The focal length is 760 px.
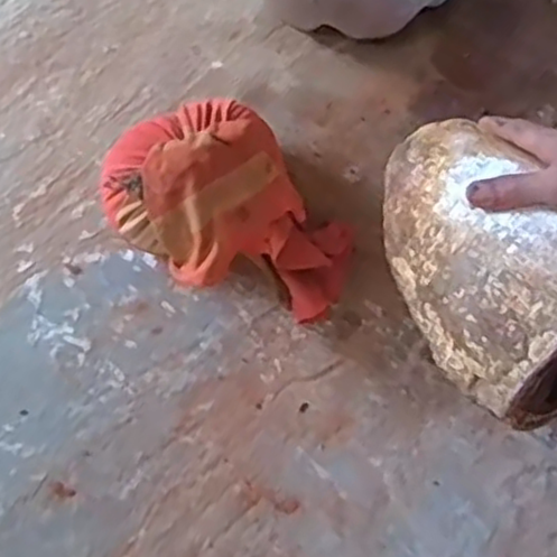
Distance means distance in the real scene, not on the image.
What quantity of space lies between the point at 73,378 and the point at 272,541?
0.717 ft

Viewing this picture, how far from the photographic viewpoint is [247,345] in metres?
0.67

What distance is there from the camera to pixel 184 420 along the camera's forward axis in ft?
2.16

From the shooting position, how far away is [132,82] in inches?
30.71

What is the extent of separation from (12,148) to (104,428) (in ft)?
0.98

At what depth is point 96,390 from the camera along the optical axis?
67.2 cm

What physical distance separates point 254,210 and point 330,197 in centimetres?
13.7

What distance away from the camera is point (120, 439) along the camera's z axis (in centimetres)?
65.9

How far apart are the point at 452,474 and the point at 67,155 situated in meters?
0.47

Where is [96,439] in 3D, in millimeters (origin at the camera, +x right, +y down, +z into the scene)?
(-149, 133, 660)

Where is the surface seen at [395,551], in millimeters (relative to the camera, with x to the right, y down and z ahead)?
(90, 209, 599)

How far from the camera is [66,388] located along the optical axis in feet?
2.22

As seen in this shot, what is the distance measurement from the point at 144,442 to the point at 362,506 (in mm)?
187

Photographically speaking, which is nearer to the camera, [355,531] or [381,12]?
[355,531]

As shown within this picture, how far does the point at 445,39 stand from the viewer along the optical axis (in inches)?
29.57

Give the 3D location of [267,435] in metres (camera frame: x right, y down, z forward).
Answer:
(-0.008, 0.129, 0.645)

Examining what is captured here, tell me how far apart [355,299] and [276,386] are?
0.329 feet

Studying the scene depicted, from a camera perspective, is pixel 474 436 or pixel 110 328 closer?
pixel 474 436

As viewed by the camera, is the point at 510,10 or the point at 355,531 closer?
the point at 355,531

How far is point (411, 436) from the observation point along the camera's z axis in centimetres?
63.0

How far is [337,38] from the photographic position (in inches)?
29.99
